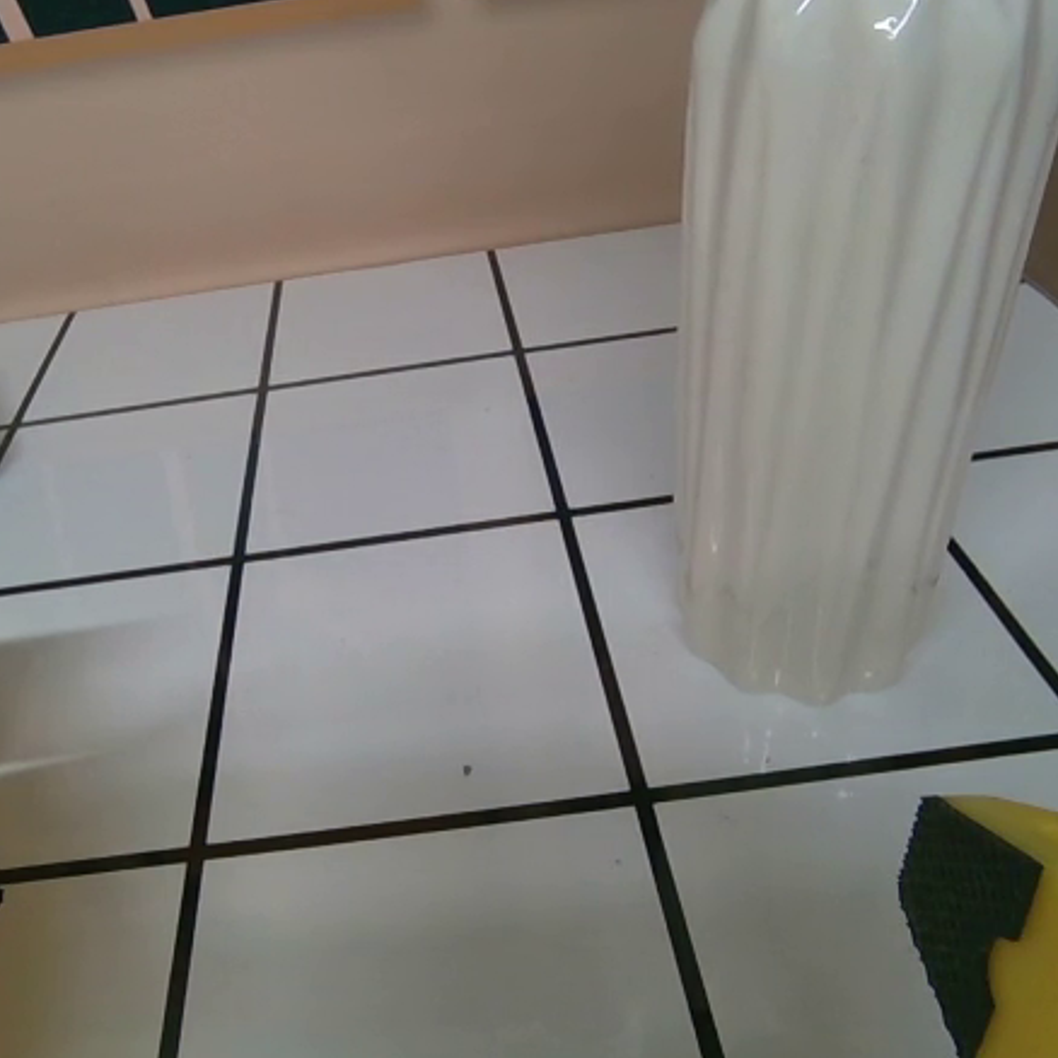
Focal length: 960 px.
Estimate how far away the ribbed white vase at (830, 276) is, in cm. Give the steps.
Real size ≈ 5.8 cm
Endpoints: (685, 239), (1008, 322)
Size in the image = √((1008 − 685)² + (322 − 239)²) = 333 px
Depth = focal length × real size / size in the image = 960 × 5.8 / 333 = 16.7 cm
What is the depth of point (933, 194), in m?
0.15
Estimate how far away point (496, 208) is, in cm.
46.3
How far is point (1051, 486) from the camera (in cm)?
26.9
